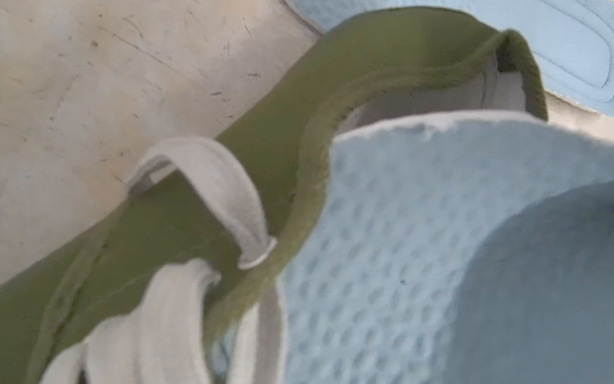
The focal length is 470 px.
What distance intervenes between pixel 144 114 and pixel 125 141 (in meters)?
0.011

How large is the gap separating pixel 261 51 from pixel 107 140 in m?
0.067

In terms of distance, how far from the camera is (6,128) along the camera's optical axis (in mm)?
140

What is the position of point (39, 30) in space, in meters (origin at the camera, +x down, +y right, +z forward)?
(-0.048, -0.086, 0.146)

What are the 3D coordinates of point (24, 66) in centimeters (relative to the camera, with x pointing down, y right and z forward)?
(-3.7, -8.9, 14.4)

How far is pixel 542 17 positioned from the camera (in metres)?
0.252

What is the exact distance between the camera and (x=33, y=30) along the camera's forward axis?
5.73 inches

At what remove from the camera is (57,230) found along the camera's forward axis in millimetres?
145

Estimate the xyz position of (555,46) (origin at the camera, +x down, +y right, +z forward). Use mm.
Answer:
(-72, 132, 255)

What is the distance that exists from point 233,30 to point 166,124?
0.143 ft

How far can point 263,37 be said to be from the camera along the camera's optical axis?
0.182 m

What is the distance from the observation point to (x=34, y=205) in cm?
14.3

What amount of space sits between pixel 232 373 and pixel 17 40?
12.8cm

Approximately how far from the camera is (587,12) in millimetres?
269

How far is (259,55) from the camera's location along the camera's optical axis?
0.181 m

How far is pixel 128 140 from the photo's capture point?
157 millimetres
